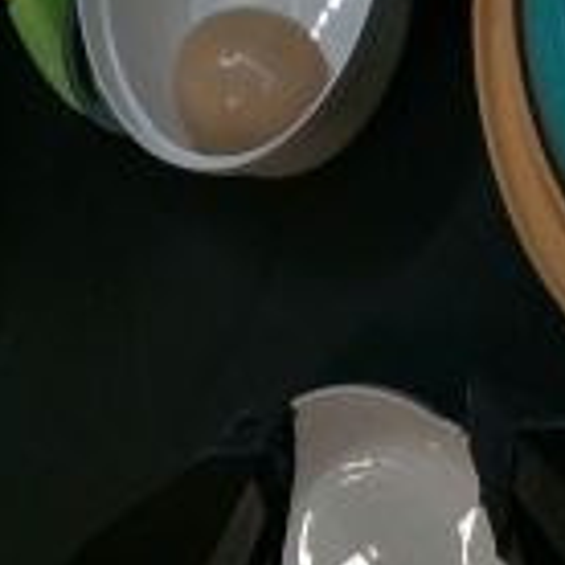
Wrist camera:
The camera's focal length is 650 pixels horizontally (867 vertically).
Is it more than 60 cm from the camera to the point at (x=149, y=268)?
no
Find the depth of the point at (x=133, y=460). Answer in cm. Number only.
30.5
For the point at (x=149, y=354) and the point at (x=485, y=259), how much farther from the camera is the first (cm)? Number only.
7.0
